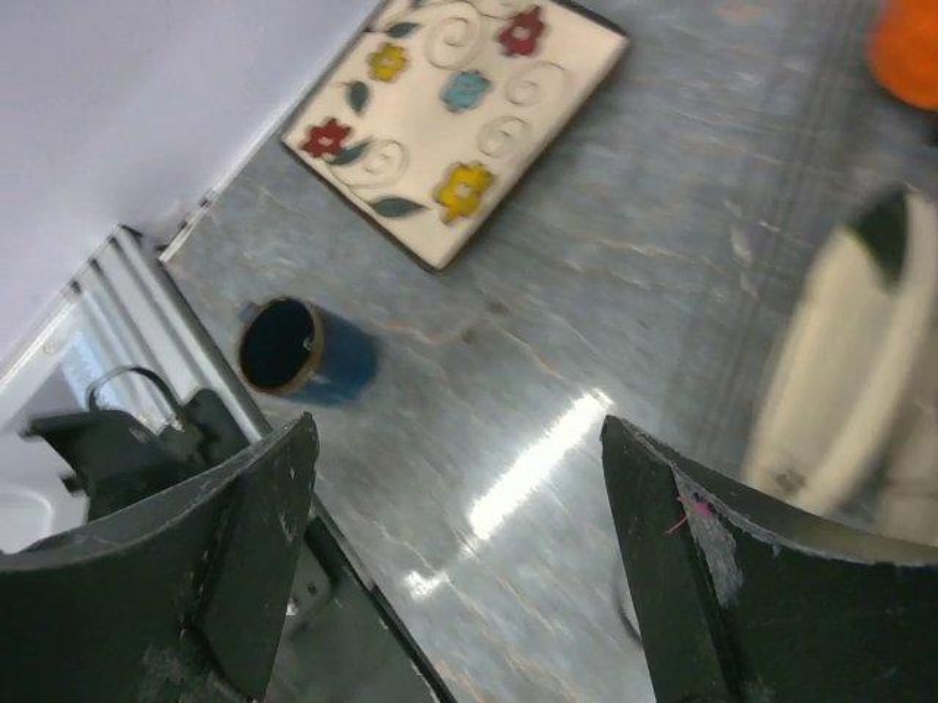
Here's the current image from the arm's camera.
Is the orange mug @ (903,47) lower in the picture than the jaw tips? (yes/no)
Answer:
No.
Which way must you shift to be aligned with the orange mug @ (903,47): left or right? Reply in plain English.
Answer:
Compared with the jaws, the orange mug @ (903,47) is off to the right.
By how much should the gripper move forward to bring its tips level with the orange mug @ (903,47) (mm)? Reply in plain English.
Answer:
The axial distance from the jaws to the orange mug @ (903,47) is 219 mm.
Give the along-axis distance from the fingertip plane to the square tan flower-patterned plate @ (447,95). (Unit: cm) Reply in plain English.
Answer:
The along-axis distance from the fingertips to the square tan flower-patterned plate @ (447,95) works out to 34.9 cm.
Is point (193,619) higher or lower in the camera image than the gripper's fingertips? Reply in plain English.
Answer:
In the camera image, point (193,619) appears lower than the gripper's fingertips.
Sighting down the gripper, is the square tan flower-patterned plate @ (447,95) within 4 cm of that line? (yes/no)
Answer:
No
